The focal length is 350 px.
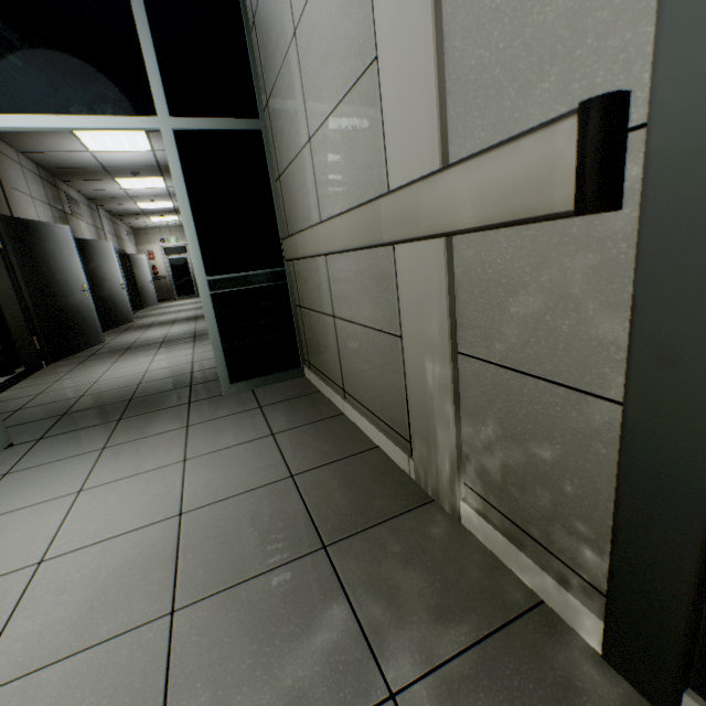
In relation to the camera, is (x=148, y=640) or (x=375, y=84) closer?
(x=148, y=640)

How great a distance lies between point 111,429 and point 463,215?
9.05 feet

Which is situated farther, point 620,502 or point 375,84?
point 375,84

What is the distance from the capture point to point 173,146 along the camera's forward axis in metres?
2.47

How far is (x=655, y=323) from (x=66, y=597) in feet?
5.98

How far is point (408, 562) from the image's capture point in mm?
1165

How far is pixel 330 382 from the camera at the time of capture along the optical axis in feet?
8.40

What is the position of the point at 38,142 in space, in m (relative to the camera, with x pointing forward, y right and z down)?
(5.55, -4.95, -3.30)

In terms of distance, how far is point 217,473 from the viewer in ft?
5.97

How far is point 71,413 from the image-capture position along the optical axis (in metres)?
3.00

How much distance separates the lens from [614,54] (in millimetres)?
586

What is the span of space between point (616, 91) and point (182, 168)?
8.94 feet

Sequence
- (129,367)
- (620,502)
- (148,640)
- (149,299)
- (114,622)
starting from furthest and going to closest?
(149,299) > (129,367) > (114,622) > (148,640) > (620,502)

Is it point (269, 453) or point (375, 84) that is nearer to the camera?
point (375, 84)

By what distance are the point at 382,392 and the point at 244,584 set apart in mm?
955

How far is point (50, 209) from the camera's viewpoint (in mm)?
6625

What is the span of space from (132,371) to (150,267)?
14449mm

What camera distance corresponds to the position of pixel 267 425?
2301 millimetres

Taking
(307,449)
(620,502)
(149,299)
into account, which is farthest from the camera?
(149,299)

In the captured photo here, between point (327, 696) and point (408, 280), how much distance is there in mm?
1182

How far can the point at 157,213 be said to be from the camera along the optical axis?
1264 centimetres

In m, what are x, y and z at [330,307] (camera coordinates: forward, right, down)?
(2.20, -0.14, -0.28)

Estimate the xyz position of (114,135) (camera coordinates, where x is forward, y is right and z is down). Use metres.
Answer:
(5.62, -3.81, -3.47)
